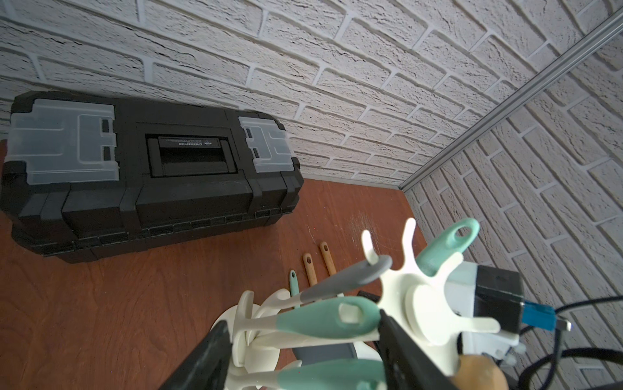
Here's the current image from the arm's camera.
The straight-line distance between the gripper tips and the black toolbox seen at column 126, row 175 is 0.329 m.
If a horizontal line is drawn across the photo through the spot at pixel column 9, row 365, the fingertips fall above it.
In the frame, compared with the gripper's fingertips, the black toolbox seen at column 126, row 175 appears higher.
